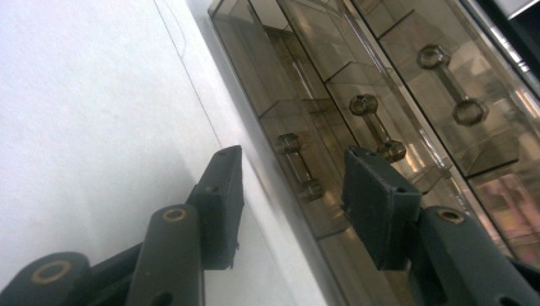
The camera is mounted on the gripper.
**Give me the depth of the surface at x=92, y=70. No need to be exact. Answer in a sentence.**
The estimated depth of the surface at x=92, y=70 from the camera is 0.11m.

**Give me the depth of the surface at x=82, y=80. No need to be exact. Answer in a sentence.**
The estimated depth of the surface at x=82, y=80 from the camera is 0.11m.

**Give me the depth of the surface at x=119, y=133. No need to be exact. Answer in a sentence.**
The estimated depth of the surface at x=119, y=133 from the camera is 0.11m.

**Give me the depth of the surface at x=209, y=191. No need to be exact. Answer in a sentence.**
The estimated depth of the surface at x=209, y=191 from the camera is 0.07m.

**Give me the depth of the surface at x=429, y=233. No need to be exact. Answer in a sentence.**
The estimated depth of the surface at x=429, y=233 from the camera is 0.06m.

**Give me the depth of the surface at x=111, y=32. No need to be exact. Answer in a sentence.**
The estimated depth of the surface at x=111, y=32 from the camera is 0.13m.

